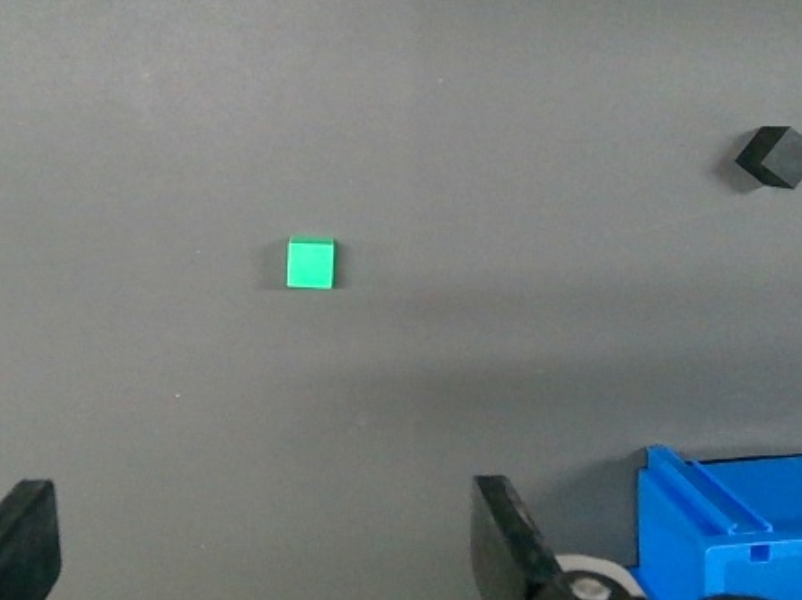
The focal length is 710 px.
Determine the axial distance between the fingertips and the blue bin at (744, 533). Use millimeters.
284

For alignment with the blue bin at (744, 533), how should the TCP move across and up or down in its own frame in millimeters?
293 right; 144 down

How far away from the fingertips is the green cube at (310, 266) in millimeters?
400

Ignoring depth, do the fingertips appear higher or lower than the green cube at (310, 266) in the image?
lower

